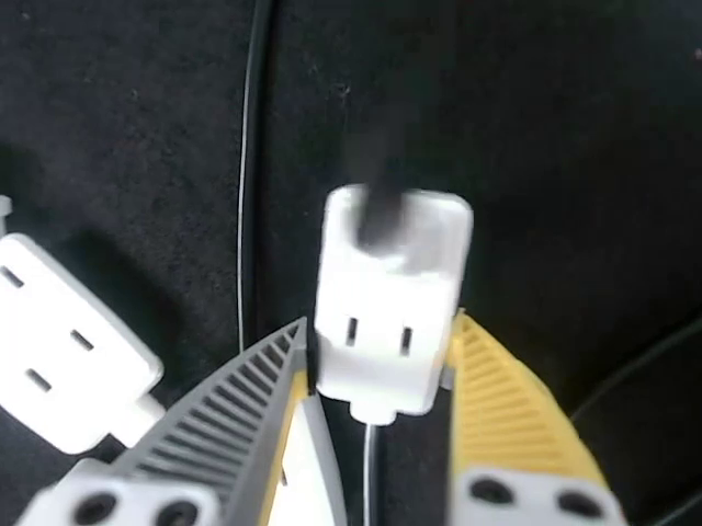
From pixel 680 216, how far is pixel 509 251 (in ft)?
0.125

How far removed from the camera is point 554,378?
12.2cm

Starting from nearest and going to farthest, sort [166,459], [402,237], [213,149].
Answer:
[166,459] → [402,237] → [213,149]

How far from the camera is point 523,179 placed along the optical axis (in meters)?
0.116

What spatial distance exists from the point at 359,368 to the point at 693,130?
0.298 ft

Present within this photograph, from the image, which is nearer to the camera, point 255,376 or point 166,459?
point 166,459

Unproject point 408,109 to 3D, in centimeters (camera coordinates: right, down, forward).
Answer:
(1.6, -3.4, 11.6)

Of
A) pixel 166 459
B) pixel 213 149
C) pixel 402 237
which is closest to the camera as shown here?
pixel 166 459

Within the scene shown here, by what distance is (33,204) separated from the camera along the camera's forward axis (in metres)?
0.131

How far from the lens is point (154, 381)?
0.119m

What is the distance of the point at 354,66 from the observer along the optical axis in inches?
4.56

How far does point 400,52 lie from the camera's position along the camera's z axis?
4.50 inches

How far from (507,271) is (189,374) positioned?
3.39 inches

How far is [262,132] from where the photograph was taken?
12.1cm

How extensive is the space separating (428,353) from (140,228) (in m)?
0.078

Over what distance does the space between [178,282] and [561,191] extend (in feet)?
0.316

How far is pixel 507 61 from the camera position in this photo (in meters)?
0.112

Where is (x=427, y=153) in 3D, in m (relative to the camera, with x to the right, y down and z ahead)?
(0.021, -0.024, 0.117)

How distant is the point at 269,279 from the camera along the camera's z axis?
0.127m

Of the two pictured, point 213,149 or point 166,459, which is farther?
point 213,149

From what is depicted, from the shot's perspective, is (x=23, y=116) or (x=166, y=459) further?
(x=23, y=116)

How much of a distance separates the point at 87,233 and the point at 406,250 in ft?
0.276

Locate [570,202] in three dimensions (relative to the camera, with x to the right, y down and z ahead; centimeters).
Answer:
(5.3, -1.3, 11.5)
